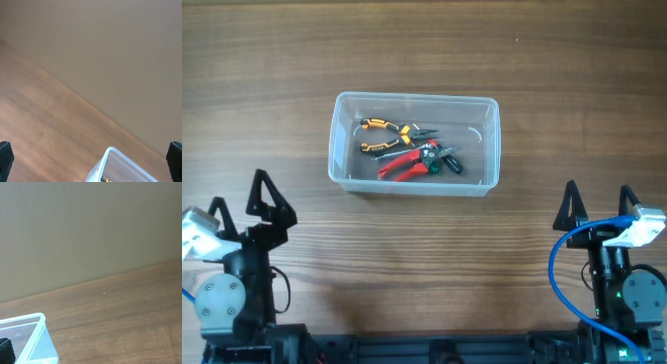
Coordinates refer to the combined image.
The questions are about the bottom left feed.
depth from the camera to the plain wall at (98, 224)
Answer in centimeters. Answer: 57.8 centimeters.
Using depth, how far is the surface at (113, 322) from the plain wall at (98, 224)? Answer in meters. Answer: Straight line: 0.299 meters.
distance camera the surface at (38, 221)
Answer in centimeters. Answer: 59.3 centimeters or so.
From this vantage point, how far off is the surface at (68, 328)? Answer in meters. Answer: Around 0.447 meters.
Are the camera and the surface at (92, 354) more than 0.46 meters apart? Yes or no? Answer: no
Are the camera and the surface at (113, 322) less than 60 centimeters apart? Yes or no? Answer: yes
